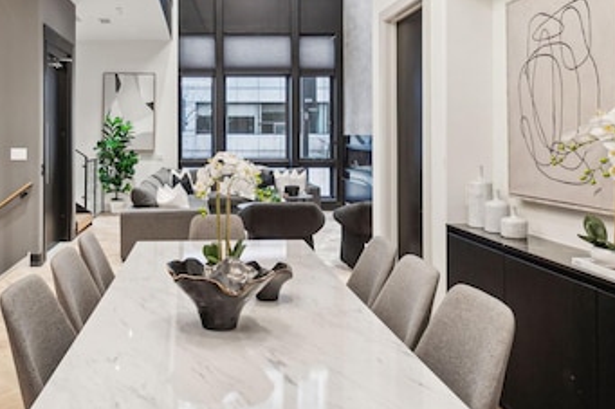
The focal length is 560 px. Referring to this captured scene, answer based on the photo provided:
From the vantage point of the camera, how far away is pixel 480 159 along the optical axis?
128 inches

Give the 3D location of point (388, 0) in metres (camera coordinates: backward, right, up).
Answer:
(-3.94, 0.55, 1.43)

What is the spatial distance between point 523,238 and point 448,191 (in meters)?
0.48

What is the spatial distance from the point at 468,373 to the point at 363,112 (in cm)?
750

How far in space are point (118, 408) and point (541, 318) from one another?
1.86 m

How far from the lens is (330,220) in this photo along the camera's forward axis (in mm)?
8954

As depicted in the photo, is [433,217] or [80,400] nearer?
[80,400]

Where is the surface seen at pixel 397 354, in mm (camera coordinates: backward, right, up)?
(-1615, 223, -387)

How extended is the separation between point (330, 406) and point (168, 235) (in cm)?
410

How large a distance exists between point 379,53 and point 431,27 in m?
0.98

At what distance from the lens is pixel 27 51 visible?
16.3 ft

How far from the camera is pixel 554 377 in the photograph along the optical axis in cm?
250

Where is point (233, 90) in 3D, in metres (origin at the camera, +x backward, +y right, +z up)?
(-9.74, -1.32, 2.02)

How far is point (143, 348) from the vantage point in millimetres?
1541

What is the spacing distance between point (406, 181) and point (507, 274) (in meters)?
1.45

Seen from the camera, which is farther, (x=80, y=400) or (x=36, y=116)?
(x=36, y=116)

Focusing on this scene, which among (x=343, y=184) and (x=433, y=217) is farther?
(x=343, y=184)

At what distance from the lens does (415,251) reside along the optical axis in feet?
13.6

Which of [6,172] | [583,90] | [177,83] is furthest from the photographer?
[177,83]

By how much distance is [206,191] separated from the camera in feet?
6.88

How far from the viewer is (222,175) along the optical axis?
81.0 inches

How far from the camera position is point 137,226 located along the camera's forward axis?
5122 millimetres

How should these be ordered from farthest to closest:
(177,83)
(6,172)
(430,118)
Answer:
(177,83), (6,172), (430,118)
